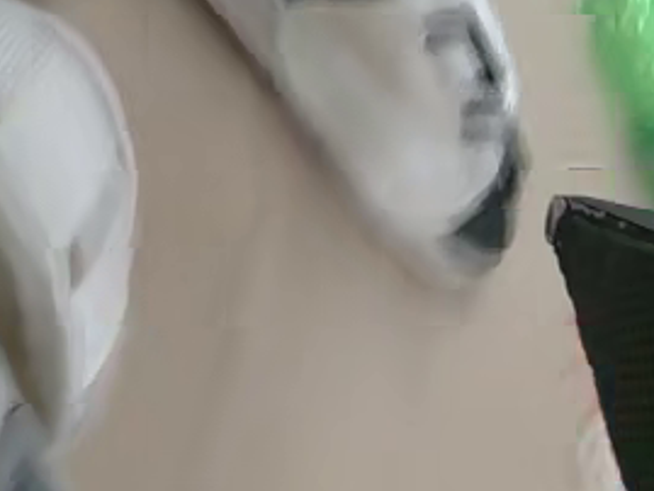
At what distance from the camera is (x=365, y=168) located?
328 mm

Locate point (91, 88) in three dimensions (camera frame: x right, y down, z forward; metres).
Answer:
(-0.039, -0.026, 0.152)

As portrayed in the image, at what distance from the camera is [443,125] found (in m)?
0.31

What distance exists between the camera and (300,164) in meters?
0.33

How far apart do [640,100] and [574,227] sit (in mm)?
542

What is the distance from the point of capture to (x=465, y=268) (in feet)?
1.22

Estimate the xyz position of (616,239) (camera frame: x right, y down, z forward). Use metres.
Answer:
(0.027, -0.001, 0.098)

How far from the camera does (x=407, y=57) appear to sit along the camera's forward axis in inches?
11.24

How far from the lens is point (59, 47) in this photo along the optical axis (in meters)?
0.15

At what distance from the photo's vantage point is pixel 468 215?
13.79 inches

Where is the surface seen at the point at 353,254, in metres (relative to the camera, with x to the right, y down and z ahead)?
(0.008, 0.003, 0.344)

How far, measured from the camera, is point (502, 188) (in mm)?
350

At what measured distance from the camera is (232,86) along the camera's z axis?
304 mm
